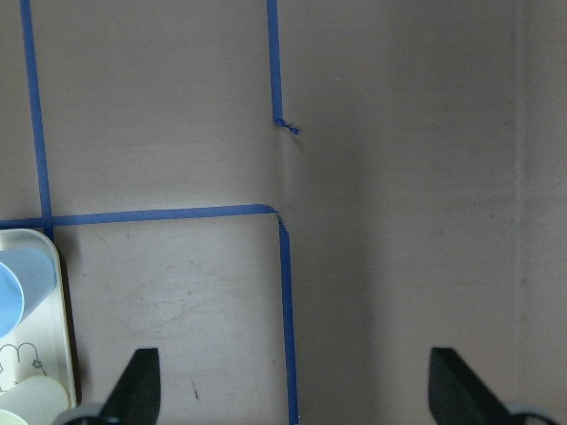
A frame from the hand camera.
Q1. What's the distance between the gripper's fingertips and the cup located at (2, 284), in centimeters?
A1. 40.1 cm

